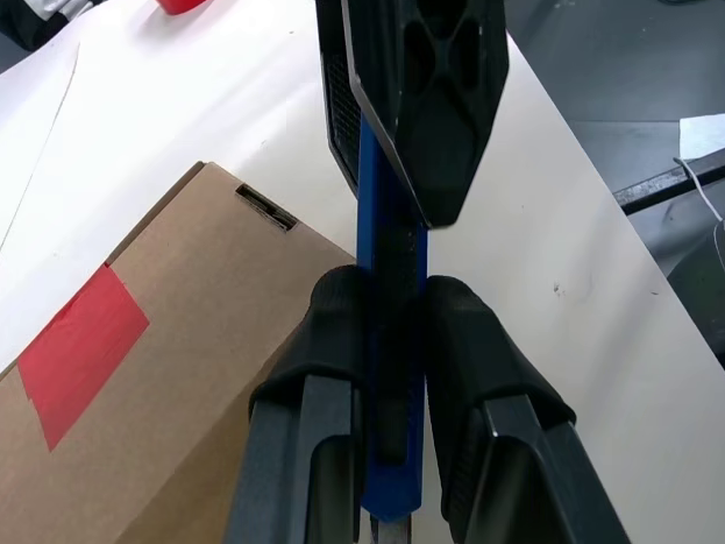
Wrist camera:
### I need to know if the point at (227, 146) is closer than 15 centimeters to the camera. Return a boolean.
false

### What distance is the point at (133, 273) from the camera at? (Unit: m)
Maybe 0.151 meters.

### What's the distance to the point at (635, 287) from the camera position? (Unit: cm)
It's about 14.7 centimeters away.

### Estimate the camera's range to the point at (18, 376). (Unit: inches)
Its depth is about 5.9 inches.

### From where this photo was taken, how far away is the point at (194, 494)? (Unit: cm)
About 10.7 centimeters.

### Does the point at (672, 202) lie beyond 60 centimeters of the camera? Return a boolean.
true

